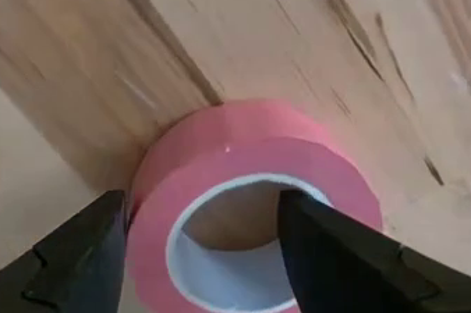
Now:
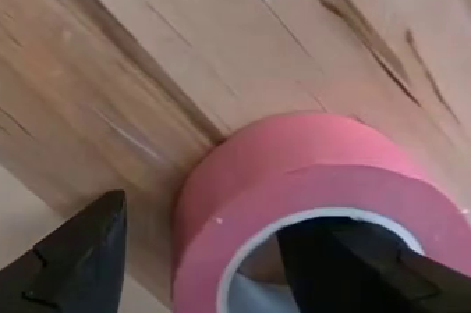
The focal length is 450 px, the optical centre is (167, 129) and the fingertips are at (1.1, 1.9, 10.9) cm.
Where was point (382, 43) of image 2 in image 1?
[356, 23]
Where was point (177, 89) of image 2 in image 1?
[181, 49]
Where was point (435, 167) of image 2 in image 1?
[391, 134]
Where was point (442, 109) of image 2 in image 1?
[400, 84]
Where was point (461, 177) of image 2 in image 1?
[412, 145]
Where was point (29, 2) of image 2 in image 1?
out of view
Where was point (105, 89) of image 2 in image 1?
[117, 42]
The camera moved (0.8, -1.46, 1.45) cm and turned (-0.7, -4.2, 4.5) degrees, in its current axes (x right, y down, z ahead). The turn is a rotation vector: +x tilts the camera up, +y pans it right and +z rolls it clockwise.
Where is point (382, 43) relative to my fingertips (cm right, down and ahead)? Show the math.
Match in image 1: (356, 23)
Lens distortion: small
Without the rotation = (356, 23) rotated by (0.7, 4.2, -4.5) degrees = (387, -3)
Shift in y = -3 - 43 = -46 px
Pixels from centre = -3 - 129 = -132 px
Depth = (focal length * move down - pixels from centre * move ahead) / shift = (450 * (-1.46) - (-132) * 1.45) / (-46) = (-657 - (-191.4)) / (-46) = -465.6 / (-46) = 10.1 cm
Right of the camera = (x - centre x) * depth / focal length = (382 - 167) * 10.1 / 450 = 4.8 cm
Down from the camera = (y - centre y) * depth / focal length = (43 - 129) * 10.1 / 450 = -1.9 cm
From the fingertips = (right, down, depth) - fingertips = (4.8, -1.9, 10.1) - (1.1, 1.9, 10.9) = (3.7, -3.8, -0.8) cm
Would the fingertips close on that exact spot? no
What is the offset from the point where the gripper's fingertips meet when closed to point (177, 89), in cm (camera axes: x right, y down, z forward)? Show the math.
Match in image 1: (181, 49)
Lens distortion: small
Without the rotation = (181, 49) rotated by (0.7, 4.2, -4.5) degrees = (208, 41)
Shift in y = 41 - 89 = -48 px
Pixels from centre = 41 - 129 = -88 px
Depth = (focal length * move down - pixels from centre * move ahead) / shift = (450 * (-1.46) - (-88) * 1.45) / (-48) = (-657 - (-127.6)) / (-48) = -529.4 / (-48) = 11.0 cm
Right of the camera = (x - centre x) * depth / focal length = (177 - 167) * 11.0 / 450 = 0.2 cm
Down from the camera = (y - centre y) * depth / focal length = (89 - 129) * 11.0 / 450 = -1.0 cm
From the fingertips = (right, down, depth) - fingertips = (0.2, -1.0, 11.0) - (1.1, 1.9, 10.9) = (-0.9, -2.9, 0.1) cm
Would the fingertips close on that exact spot? no
